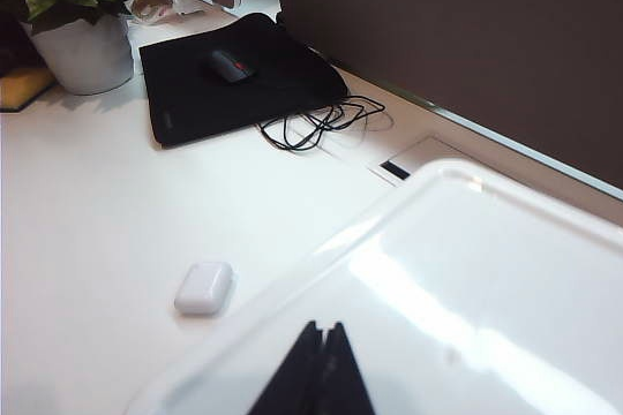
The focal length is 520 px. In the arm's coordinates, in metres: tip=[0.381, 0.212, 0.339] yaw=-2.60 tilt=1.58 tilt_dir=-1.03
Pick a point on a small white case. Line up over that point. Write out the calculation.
Small white case: pixel (203, 291)
Spot straight below the gripper: below the picture
Error right in the picture ≈ -0.165 m
Error up in the picture ≈ 0.284 m
Picture right, in the arm's axes = (cos(yaw), sin(yaw)) = (cos(-2.60), sin(-2.60)) = (-0.857, -0.516)
Picture up, in the arm's axes = (-sin(yaw), cos(yaw)) = (0.516, -0.857)
Move = error right · picture right + error up · picture up = -0.165 · (-0.857, -0.516) + 0.284 · (0.516, -0.857) = (0.288, -0.158) m
Target = tip + move = (0.381, 0.212) + (0.288, -0.158) = (0.669, 0.054) m
Length of the move = √(0.288² + (-0.158)²) = 0.328 m
Lined up to begin with (within 0.02 m)? 0.328 ≥ 0.02, so no
